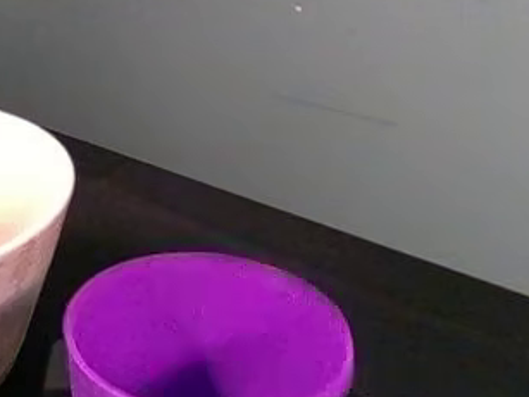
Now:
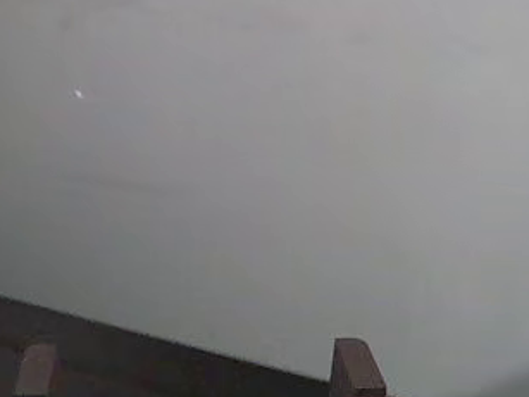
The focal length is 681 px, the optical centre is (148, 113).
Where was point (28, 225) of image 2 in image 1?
[223, 144]
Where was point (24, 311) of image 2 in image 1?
[280, 218]
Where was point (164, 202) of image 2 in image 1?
[378, 135]
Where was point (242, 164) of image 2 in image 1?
[477, 102]
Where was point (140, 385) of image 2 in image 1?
[421, 311]
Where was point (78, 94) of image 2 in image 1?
[297, 11]
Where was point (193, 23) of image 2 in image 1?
out of view
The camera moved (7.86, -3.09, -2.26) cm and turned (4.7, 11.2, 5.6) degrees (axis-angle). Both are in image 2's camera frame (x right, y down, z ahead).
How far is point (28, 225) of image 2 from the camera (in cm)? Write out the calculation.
Same point in image 1: (223, 144)
Lens distortion: small
With the camera's turn undone = (223, 144) rotated by (-4.7, -11.2, -5.6) degrees = (95, 199)
Shift in x = 95 - 28 = 67 px
Pixels from centre = 95 - 148 = -53 px
Depth = (focal length * move right - pixels from centre * move ahead) / shift = (681 * 7.86 - (-53) * (-2.26)) / 67 = (5352.66 - 119.78) / 67 = 5232.88 / 67 = 78.1 cm
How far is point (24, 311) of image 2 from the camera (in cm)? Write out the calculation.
Same point in image 1: (280, 218)
Lens distortion: small
With the camera's turn undone = (280, 218) rotated by (-4.7, -11.2, -5.6) degrees = (159, 267)
Shift in x = 159 - 24 = 135 px
Pixels from centre = 159 - 148 = 11 px
Depth = (focal length * move right - pixels from centre * move ahead) / shift = (681 * 7.86 - 11 * (-2.26)) / 135 = (5352.66 - (-24.86)) / 135 = 5377.52 / 135 = 39.8 cm
